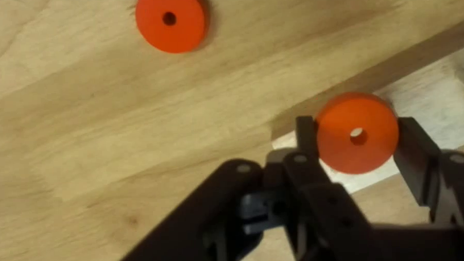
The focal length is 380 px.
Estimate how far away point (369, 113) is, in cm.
16.1
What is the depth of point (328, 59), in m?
0.208
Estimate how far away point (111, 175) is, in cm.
24.4
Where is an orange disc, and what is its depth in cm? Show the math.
Location: (357, 118)
Endpoints: (356, 93), (359, 173)
Size in the image = √((359 − 356)² + (173 − 93)²) = 80 px
True size ≈ 3.6 cm
Distance from the camera = focal length × true size ÷ size in the image = 380 × 3.6 ÷ 80 = 17.1 cm
